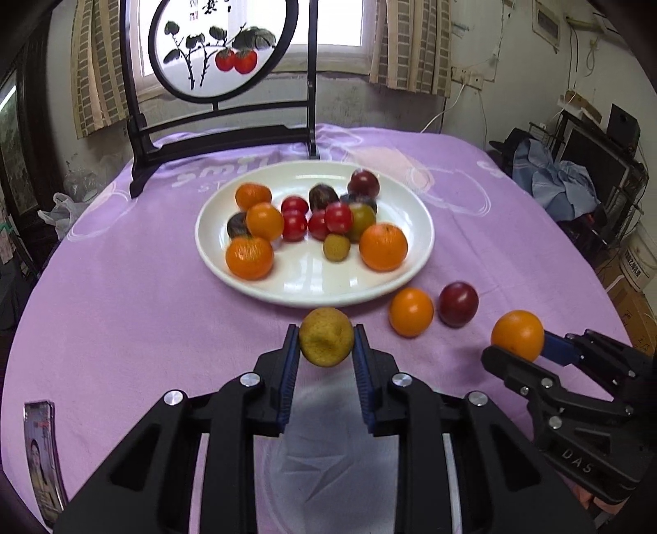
- If the orange fruit located at <384, 245> gets picked up only if it is not farther from the camera than the yellow-green fruit located at <327, 330>, does the orange fruit located at <384, 245> get picked up?
(a) yes
(b) no
- (b)
- With x growing to the right, is centre_x minus the black framed stand located at <149, 156>'s x less than zero?
(a) no
(b) yes
- (a)
- If this photo were printed and then turned round through a full circle, which side would the black framed stand located at <149, 156> be on, right or left?
(a) left
(b) right
- (a)
- Suppose we store range-from-camera for the yellow-green fruit located at <327, 330> and the orange fruit located at <384, 245>. Which gets the maximum of the two ranges, the orange fruit located at <384, 245> or the yellow-green fruit located at <327, 330>?
(a) the orange fruit
(b) the yellow-green fruit
- (a)
